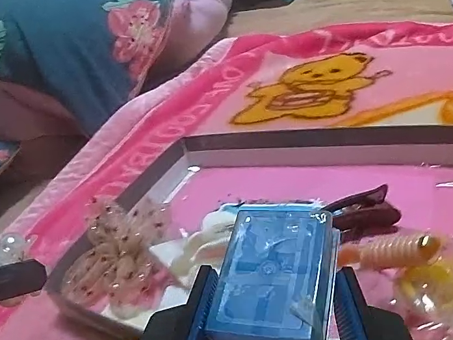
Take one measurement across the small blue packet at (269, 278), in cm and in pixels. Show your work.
Real size ~ 3.2 cm
Edge pixels: (220, 270), (332, 289)
Size in the image = sqrt((332 - 220)**2 + (289 - 270)**2) = 114 px
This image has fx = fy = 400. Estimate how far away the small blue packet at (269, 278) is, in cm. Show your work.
Depth = focal length * real size / size in the image = 400 * 3.2 / 114 = 11.2 cm
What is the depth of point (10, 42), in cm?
45.2
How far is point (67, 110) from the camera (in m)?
0.539
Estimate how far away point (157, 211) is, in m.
0.311
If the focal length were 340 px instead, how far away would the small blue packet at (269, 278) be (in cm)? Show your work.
Depth = focal length * real size / size in the image = 340 * 3.2 / 114 = 9.5 cm
